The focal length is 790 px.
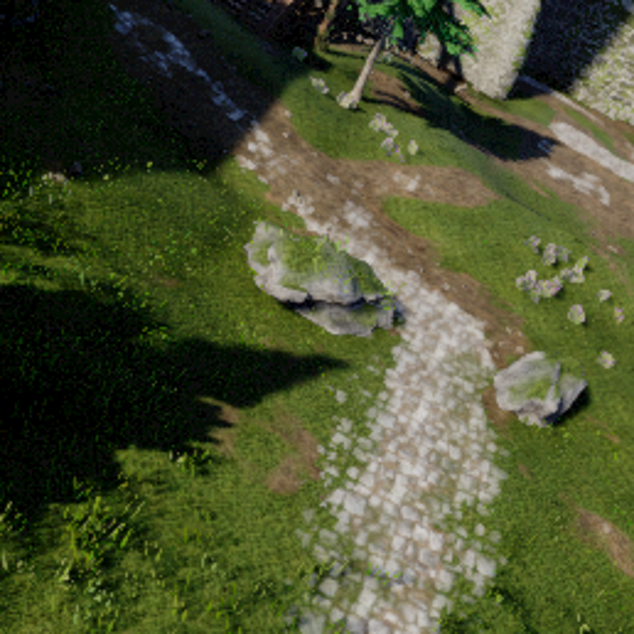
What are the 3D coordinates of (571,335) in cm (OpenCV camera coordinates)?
(804, 59, 2375)

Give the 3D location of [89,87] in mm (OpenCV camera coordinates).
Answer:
(-5286, -5640, 21139)

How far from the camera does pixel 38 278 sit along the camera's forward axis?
50.2 ft

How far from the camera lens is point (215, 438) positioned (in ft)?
48.8

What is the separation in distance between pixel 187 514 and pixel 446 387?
781 centimetres

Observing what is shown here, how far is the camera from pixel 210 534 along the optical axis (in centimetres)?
1292

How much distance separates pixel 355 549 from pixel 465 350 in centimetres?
826

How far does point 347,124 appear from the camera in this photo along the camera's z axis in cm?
2885

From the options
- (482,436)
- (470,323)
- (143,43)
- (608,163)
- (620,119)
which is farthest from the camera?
(620,119)

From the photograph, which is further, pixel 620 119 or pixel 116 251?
pixel 620 119

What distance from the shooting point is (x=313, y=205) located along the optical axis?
23681 millimetres

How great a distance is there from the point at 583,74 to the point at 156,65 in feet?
113

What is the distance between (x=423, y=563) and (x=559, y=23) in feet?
143

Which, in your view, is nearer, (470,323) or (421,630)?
(421,630)

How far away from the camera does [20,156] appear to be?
57.1 feet

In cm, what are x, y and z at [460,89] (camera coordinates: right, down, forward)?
(748, -1165, 3970)

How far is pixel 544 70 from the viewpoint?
162ft

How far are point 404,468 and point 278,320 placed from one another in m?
4.69

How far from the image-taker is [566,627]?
1412 centimetres

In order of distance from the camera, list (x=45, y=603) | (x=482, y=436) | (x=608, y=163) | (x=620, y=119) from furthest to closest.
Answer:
1. (x=620, y=119)
2. (x=608, y=163)
3. (x=482, y=436)
4. (x=45, y=603)

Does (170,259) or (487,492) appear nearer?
(487,492)

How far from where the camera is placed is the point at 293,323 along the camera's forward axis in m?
18.8

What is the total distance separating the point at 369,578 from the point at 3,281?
315 inches
